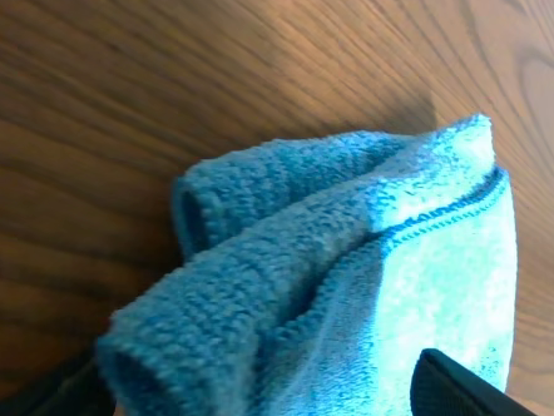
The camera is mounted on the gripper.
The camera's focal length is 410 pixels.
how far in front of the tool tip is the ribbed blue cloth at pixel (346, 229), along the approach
about 1.6 cm
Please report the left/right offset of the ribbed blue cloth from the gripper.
2.1 cm to the right
